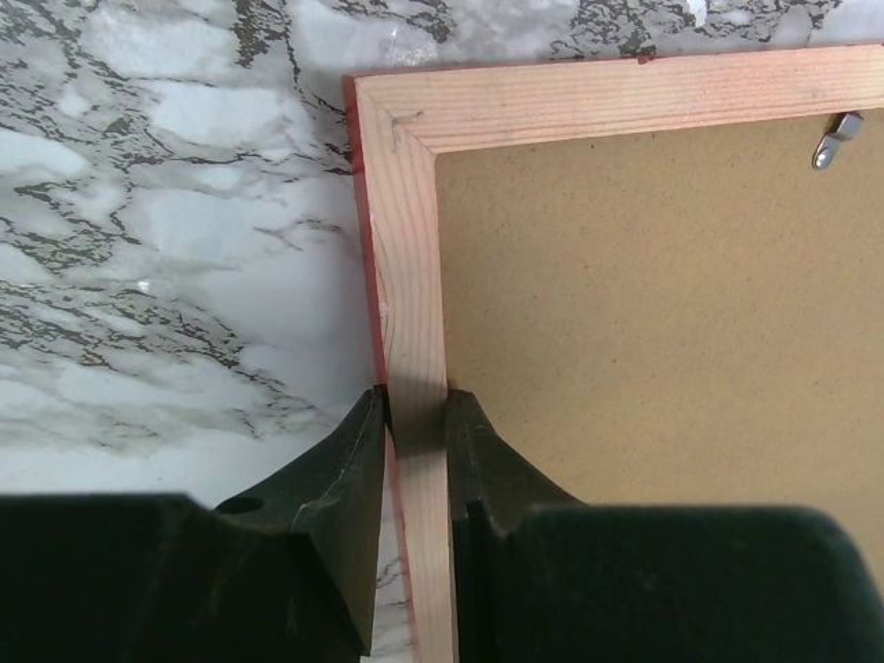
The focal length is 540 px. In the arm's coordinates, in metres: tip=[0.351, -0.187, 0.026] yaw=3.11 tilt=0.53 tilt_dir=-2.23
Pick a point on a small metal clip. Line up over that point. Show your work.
Small metal clip: pixel (848, 123)
Going straight down, the gripper lands at: (415, 393)
Offset right in the picture ≈ 0.126 m
Offset up in the picture ≈ 0.070 m
Picture right, in the arm's axes = (cos(yaw), sin(yaw)) = (cos(3.11), sin(3.11)) = (-1.000, 0.032)
Picture up, in the arm's axes = (-sin(yaw), cos(yaw)) = (-0.032, -1.000)
Move = offset right × picture right + offset up × picture up = 0.126 × (-1.000, 0.032) + 0.070 × (-0.032, -1.000) = (-0.128, -0.066) m
New position = tip + move = (0.351, -0.187) + (-0.128, -0.066) = (0.223, -0.253) m
Length of the move = √((-0.128)² + (-0.066)²) = 0.144 m
Lined up already (within 0.02 m)? 0.144 ≥ 0.02, so no
